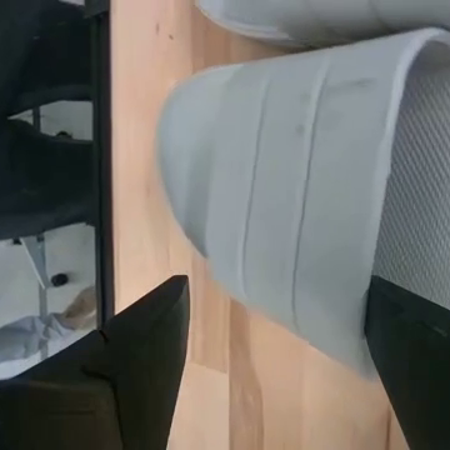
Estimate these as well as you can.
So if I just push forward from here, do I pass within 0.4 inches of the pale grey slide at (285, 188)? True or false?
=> false
